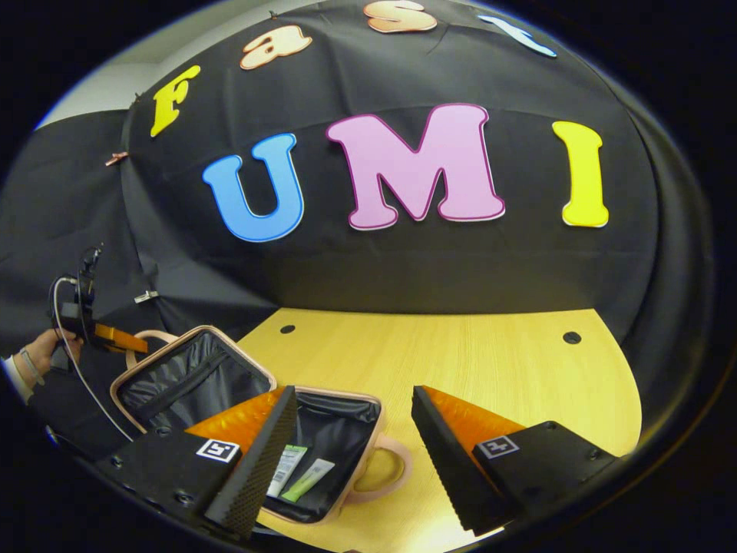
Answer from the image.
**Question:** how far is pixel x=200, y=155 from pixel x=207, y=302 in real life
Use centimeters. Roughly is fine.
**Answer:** Approximately 62 cm.

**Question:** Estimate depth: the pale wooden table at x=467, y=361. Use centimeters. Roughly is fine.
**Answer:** I'd estimate 52 cm.

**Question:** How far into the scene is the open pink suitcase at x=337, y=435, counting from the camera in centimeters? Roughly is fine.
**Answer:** Maybe 35 cm.

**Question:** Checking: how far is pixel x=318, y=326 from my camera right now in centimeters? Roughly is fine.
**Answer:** 78 cm from the camera.

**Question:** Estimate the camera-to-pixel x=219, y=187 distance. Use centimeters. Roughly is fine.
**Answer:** I'd estimate 57 cm.

